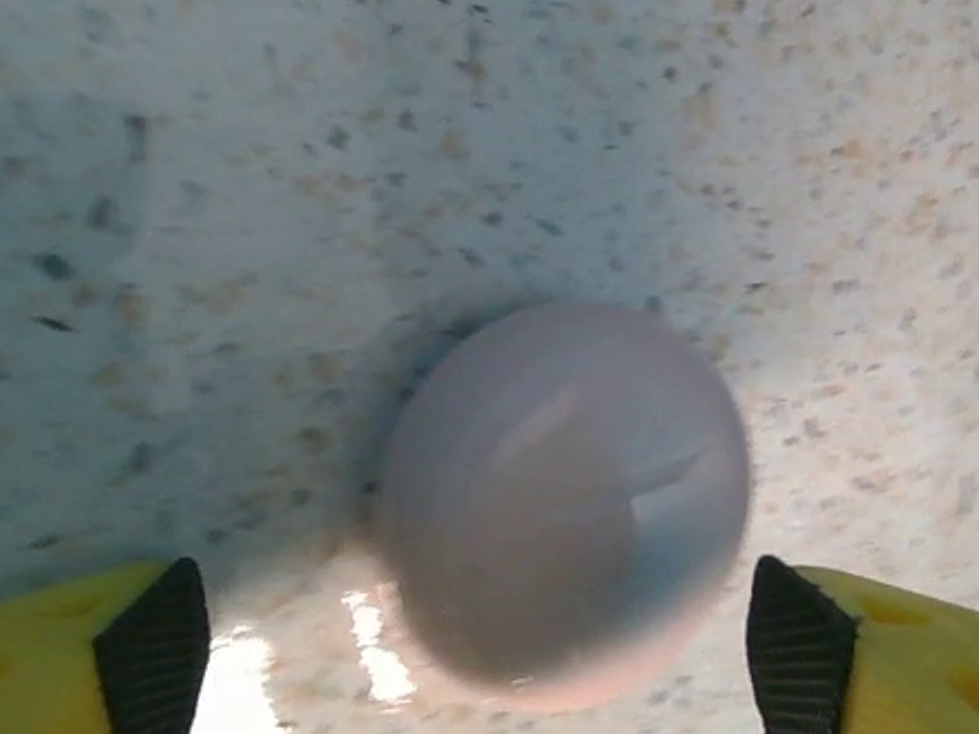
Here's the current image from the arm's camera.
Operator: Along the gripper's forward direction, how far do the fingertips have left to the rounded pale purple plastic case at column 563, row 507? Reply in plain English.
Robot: The approach depth from the fingertips to the rounded pale purple plastic case at column 563, row 507 is about 6 mm.
